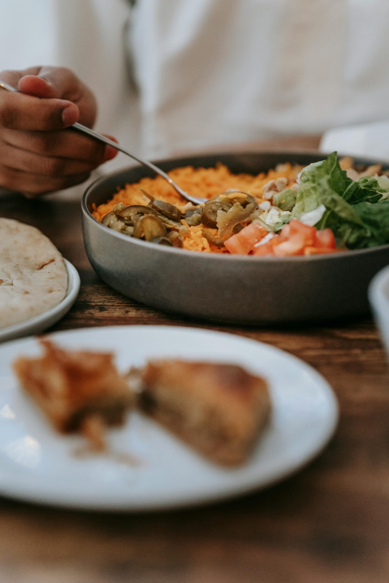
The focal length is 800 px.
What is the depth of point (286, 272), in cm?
50.6
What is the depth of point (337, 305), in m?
0.522
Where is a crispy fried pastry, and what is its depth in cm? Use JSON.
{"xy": [207, 406], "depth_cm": 39.9}
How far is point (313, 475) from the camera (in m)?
0.424
